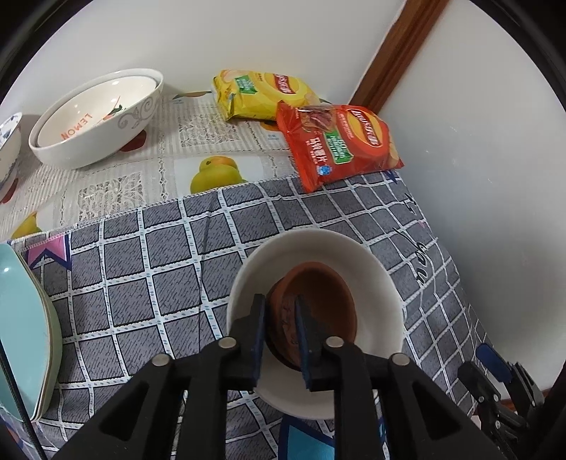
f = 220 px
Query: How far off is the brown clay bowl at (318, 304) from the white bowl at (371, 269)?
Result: 51 millimetres
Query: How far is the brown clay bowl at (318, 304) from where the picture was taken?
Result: 137 millimetres
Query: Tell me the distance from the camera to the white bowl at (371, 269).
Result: 153 millimetres
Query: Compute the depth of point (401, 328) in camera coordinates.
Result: 131 millimetres
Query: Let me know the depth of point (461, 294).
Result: 238 millimetres
